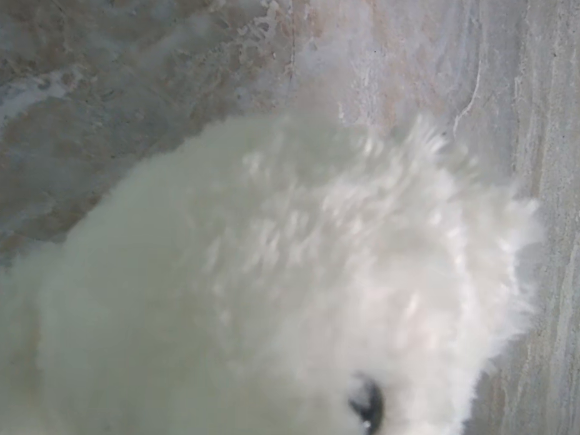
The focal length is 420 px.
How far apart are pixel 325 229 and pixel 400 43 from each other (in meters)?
0.189

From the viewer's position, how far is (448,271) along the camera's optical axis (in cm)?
8.7

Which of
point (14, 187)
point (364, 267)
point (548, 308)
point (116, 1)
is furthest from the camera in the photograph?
point (548, 308)

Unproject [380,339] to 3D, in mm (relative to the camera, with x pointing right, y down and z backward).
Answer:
(16, 21, -77)

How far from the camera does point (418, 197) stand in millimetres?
91

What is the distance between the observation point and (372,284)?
78mm

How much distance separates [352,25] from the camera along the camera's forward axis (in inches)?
8.62

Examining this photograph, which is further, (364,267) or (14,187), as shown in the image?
(14,187)

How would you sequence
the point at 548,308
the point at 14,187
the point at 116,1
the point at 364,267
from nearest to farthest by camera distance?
1. the point at 364,267
2. the point at 14,187
3. the point at 116,1
4. the point at 548,308

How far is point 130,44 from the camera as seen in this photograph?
0.489ft

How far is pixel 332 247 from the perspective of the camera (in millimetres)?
79

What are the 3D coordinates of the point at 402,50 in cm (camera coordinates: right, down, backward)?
(5.8, -8.1, -24.1)

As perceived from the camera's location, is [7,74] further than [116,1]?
No

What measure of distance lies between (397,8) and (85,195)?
188 millimetres

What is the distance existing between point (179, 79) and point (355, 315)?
11.7 cm

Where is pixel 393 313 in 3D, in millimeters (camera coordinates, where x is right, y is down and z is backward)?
(19, 17, -79)

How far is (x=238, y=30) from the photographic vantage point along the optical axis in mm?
177

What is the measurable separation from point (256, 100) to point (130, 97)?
2.06 inches

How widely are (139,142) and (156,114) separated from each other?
0.49 inches

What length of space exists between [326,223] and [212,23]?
12.0 cm

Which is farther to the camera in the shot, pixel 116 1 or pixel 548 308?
pixel 548 308

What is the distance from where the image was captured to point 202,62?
0.165 metres

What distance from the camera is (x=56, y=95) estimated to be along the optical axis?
132mm
